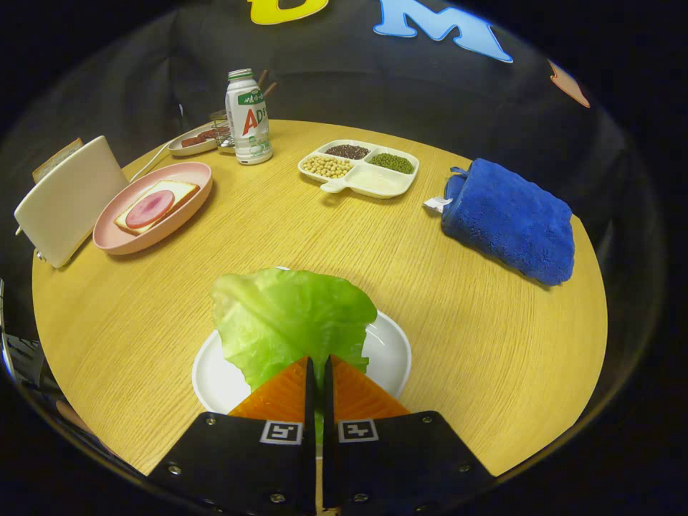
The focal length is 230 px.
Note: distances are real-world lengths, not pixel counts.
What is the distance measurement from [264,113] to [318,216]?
0.708ft

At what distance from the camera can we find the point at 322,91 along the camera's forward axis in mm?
475

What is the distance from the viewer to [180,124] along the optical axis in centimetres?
68.9

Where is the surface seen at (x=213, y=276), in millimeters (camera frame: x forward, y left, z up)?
(200, 125, -19)

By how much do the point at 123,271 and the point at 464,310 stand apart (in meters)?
0.381

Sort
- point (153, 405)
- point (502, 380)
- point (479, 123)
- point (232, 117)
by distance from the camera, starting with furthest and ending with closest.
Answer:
point (479, 123), point (232, 117), point (502, 380), point (153, 405)

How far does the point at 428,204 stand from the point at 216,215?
0.871 feet

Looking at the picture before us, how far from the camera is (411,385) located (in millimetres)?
148

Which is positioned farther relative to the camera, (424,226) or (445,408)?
(424,226)

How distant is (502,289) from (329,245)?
7.60 inches

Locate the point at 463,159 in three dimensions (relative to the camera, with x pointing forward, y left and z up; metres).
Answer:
(0.387, -0.243, 0.226)

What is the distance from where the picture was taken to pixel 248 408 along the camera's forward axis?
7.2 cm

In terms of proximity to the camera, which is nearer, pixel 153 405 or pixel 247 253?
pixel 153 405

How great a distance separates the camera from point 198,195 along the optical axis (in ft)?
0.773

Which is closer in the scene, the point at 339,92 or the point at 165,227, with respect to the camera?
the point at 165,227

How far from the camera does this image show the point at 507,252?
0.694 feet

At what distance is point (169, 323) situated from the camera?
16.2 cm

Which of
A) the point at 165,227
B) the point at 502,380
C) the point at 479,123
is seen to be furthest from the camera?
the point at 479,123

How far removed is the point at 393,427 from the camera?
60mm

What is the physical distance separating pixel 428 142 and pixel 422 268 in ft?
1.602

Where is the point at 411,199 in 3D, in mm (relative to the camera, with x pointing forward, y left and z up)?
(291, -89, 88)

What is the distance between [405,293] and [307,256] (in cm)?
10.1

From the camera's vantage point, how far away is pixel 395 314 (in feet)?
0.616
